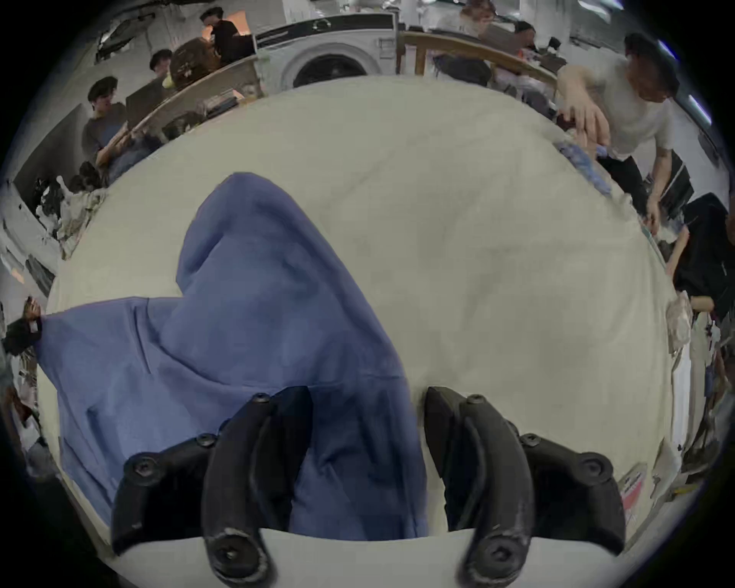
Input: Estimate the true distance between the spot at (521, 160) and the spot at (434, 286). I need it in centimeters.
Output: around 22.0 cm
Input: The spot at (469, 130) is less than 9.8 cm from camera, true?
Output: no
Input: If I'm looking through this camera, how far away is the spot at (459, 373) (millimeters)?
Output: around 98 mm
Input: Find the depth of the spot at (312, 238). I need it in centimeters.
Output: around 12.8 cm
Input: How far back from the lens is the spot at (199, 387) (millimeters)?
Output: around 109 mm
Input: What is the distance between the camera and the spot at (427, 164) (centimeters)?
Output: around 16.6 cm
